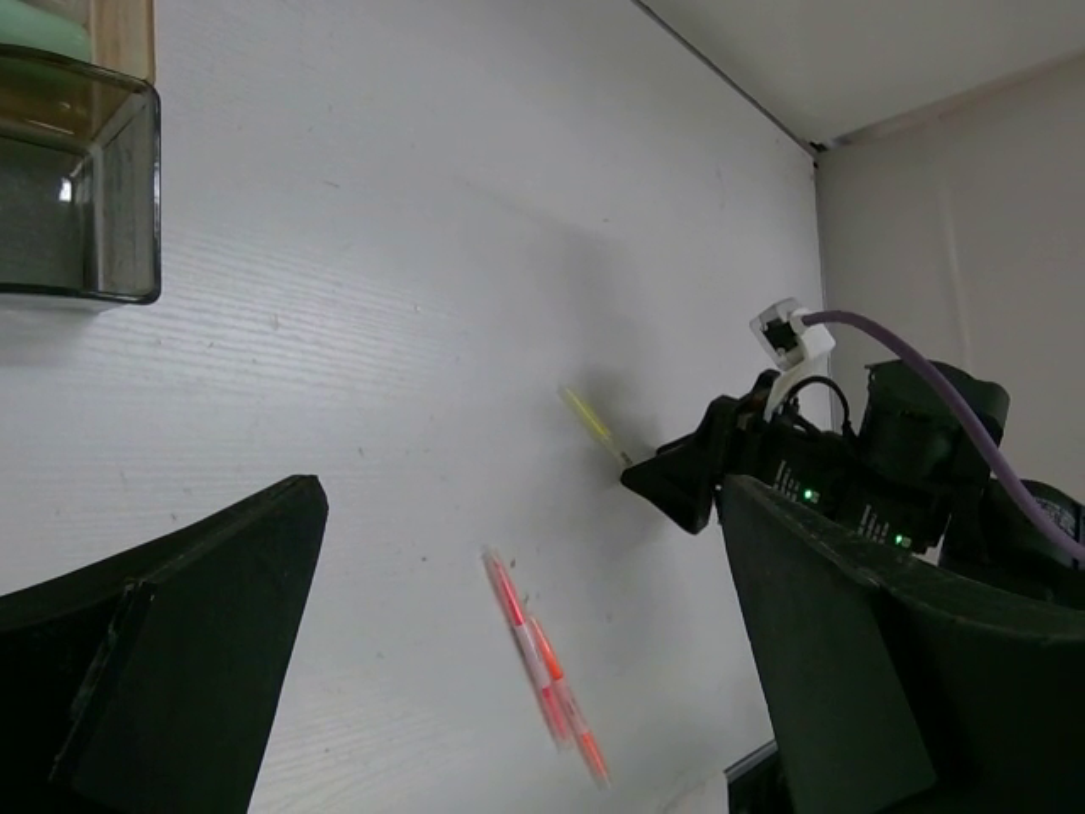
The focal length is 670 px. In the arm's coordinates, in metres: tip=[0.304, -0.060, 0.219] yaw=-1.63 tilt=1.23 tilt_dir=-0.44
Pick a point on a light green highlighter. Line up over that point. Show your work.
Light green highlighter: pixel (61, 33)
Where the gripper would land: (198, 513)
Error right in the image ≈ -0.074 m
Error up in the image ≈ 0.179 m
Image right, in the arm's axes = (cos(yaw), sin(yaw)) = (cos(-1.63), sin(-1.63)) = (-0.059, -0.998)
Image up, in the arm's axes = (-sin(yaw), cos(yaw)) = (0.998, -0.059)
Move = error right · image right + error up · image up = -0.074 · (-0.059, -0.998) + 0.179 · (0.998, -0.059) = (0.183, 0.063) m
Goal = tip + move = (0.304, -0.060) + (0.183, 0.063) = (0.487, 0.003) m
Length of the move = √(0.183² + 0.063²) = 0.194 m
Lined up already (within 0.02 m)? 0.194 ≥ 0.02, so no
